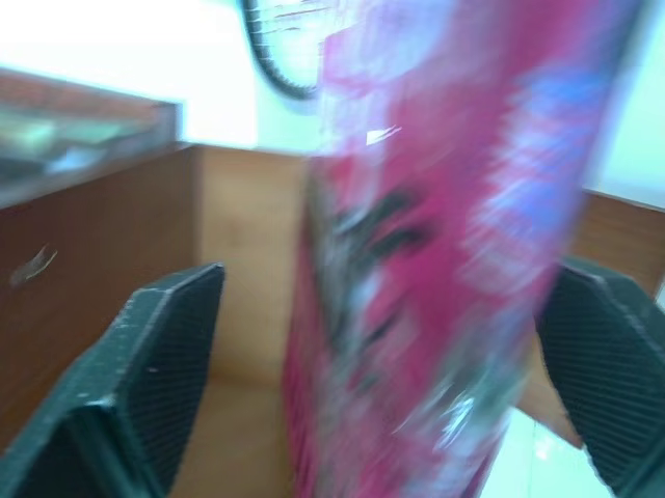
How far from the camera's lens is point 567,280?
79mm

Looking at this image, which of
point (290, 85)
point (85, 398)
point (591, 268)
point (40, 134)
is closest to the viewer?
point (85, 398)

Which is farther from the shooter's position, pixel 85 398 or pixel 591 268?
pixel 591 268

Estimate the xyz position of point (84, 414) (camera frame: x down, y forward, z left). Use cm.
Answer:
(2.3, 5.6, 3.4)

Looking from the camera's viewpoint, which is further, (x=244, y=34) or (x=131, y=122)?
(x=244, y=34)

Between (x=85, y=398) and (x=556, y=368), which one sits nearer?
(x=85, y=398)

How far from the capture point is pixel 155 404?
6.5cm

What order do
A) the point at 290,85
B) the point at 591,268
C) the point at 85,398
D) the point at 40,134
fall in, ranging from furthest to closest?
the point at 290,85
the point at 40,134
the point at 591,268
the point at 85,398

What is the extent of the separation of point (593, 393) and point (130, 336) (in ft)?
0.26

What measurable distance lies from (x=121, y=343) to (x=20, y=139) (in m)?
0.17

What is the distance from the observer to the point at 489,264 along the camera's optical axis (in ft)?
0.24

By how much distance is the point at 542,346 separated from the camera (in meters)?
0.09

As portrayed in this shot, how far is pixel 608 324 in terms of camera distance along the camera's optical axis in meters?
0.07

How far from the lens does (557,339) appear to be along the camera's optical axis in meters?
0.08

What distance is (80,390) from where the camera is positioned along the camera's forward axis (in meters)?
0.06

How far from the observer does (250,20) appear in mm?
556

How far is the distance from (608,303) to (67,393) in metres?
0.09

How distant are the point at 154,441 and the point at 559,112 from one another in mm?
82

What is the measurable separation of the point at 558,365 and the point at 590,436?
1.4cm

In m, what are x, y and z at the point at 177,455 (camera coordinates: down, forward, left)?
(0.037, 0.072, 0.028)

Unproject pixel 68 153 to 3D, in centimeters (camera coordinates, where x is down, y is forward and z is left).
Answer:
(-4.6, 18.9, 12.4)

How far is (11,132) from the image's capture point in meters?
0.18
